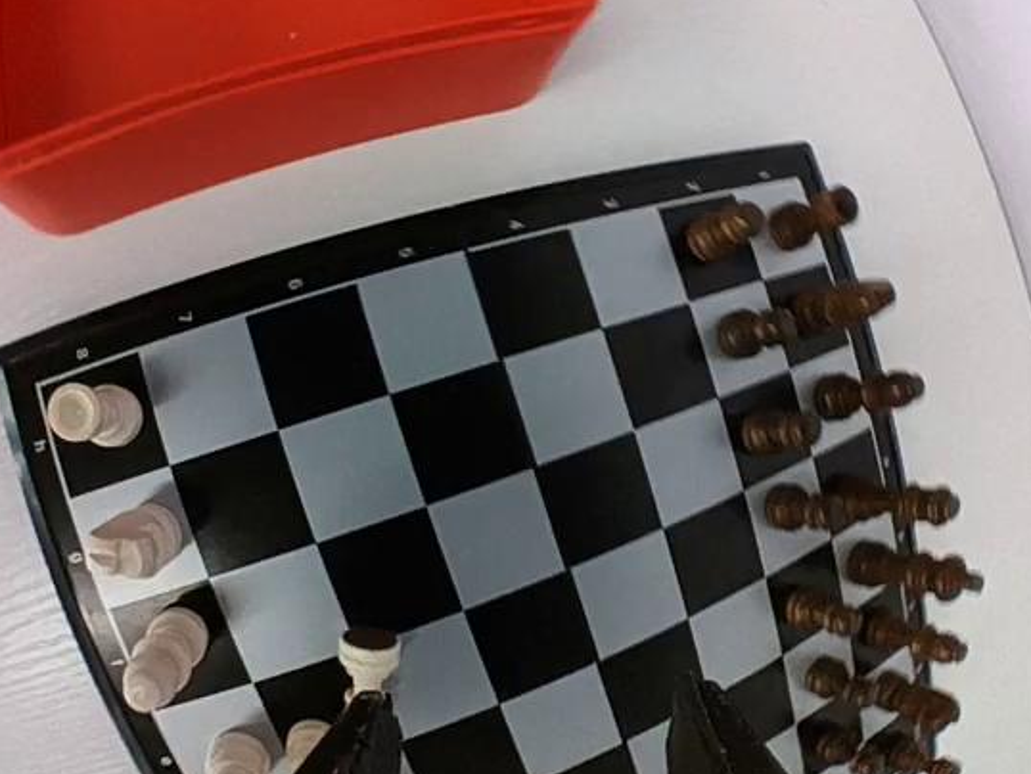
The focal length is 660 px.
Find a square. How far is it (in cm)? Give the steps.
Position in the image: (566, 386)
Edge pixels: (552, 343), (586, 447)
Size in pixels = sqrt((586 - 552)**2 + (447 - 343)**2) = 109 px
Physical size ~ 3.1 cm
Distance = focal length * physical size / size in pixels = 660 * 3.1 / 109 = 18.8 cm
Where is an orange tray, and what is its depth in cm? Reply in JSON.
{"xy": [127, 69], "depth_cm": 16.6}
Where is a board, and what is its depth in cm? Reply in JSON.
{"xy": [443, 428], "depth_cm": 17.8}
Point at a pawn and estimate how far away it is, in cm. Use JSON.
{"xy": [102, 414], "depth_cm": 12.6}
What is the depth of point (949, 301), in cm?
26.6
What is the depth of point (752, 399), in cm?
20.8
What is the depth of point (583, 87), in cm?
21.4
